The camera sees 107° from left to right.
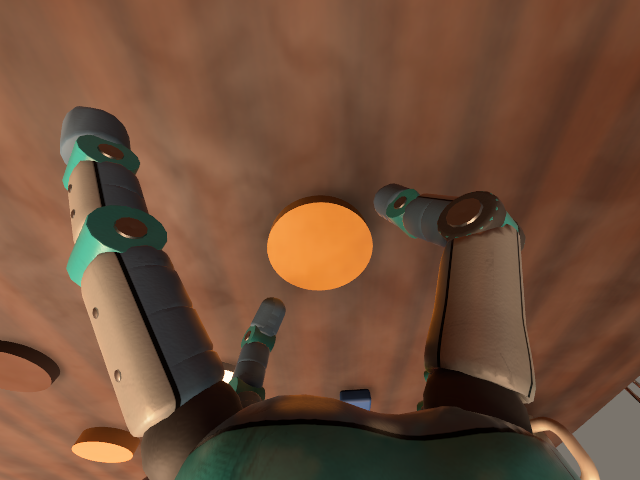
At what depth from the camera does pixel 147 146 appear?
113mm

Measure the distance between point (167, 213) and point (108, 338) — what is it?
0.106 m

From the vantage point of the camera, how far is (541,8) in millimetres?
92

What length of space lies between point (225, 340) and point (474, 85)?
0.223 m

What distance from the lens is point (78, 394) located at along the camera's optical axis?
0.224 meters

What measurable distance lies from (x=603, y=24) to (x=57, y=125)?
0.235 meters

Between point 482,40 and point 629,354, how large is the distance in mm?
313

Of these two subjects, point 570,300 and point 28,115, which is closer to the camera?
point 28,115

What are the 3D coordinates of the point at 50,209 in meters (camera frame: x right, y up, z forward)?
(-0.145, 0.016, 0.128)

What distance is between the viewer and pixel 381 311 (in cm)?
17.8

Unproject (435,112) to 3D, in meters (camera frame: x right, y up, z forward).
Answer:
(0.053, 0.059, 0.110)

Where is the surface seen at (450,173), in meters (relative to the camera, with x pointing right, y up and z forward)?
(0.069, 0.035, 0.125)

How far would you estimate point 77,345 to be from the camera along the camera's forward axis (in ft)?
0.615

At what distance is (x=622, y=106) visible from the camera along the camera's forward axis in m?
0.111

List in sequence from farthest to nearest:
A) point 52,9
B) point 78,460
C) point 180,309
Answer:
point 78,460, point 52,9, point 180,309

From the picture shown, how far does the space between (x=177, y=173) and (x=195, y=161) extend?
0.040ft

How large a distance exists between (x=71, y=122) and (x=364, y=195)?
4.45 inches

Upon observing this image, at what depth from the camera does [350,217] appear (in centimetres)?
12.5

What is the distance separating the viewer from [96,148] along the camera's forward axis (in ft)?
0.203

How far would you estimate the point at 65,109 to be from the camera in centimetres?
10.4

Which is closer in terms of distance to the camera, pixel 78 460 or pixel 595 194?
pixel 595 194

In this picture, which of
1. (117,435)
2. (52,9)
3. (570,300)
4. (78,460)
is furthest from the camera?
(78,460)

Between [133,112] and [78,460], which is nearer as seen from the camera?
[133,112]
